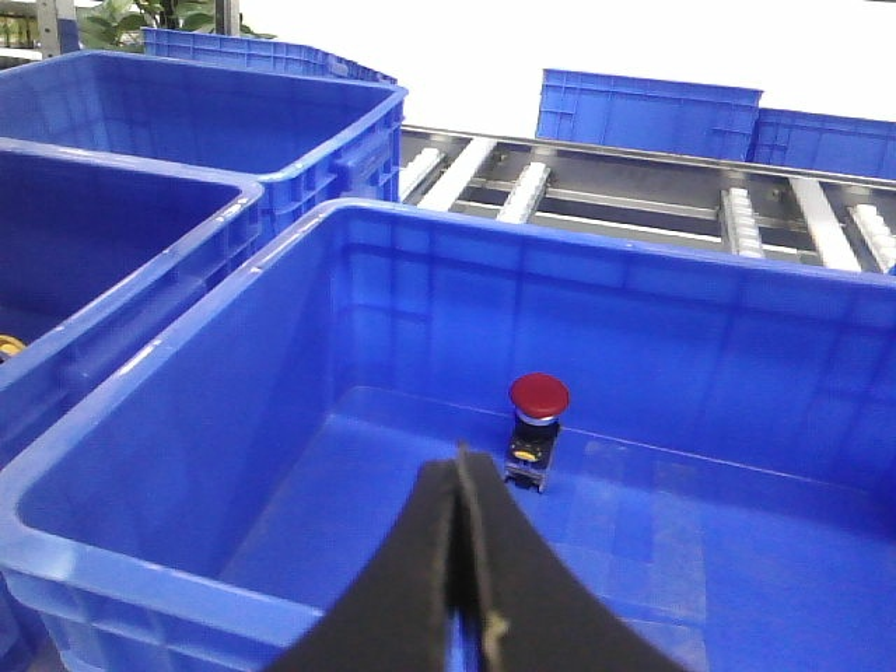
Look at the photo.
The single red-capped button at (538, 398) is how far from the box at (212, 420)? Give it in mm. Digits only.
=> 188
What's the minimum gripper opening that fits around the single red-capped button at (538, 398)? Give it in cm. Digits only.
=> 4
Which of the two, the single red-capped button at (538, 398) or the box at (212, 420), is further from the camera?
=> single red-capped button
